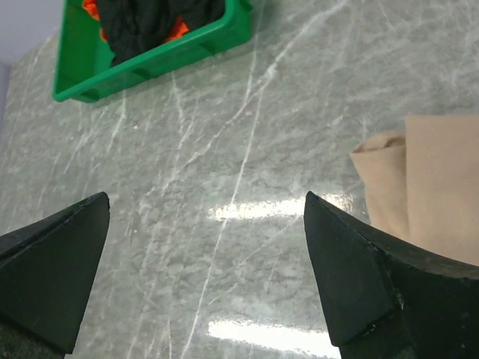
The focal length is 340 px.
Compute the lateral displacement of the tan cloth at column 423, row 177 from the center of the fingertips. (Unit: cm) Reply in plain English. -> To be in line with the tan cloth at column 423, row 177, the fingertips should slide 14.7 centimetres right.
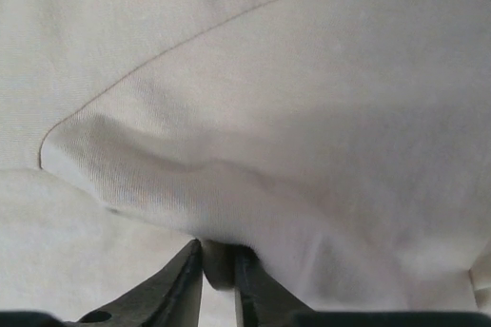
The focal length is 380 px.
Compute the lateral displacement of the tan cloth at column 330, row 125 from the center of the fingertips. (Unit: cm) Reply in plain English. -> To be in line with the tan cloth at column 330, row 125, the fingertips should slide 4.3 centimetres right.
